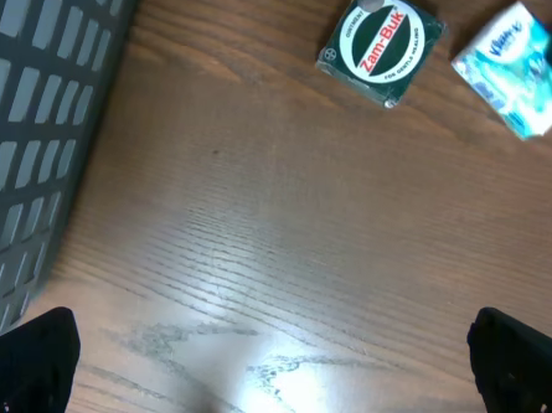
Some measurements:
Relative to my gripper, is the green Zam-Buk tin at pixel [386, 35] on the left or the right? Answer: Right
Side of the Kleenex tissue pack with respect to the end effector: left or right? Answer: Right
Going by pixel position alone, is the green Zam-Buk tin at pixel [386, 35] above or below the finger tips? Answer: Above
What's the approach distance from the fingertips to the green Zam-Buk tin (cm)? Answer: 21.1 cm
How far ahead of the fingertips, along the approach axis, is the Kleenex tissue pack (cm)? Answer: 20.0 cm
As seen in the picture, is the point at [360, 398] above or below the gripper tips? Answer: Below
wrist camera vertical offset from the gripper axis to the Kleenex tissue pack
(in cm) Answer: 3.0 cm up
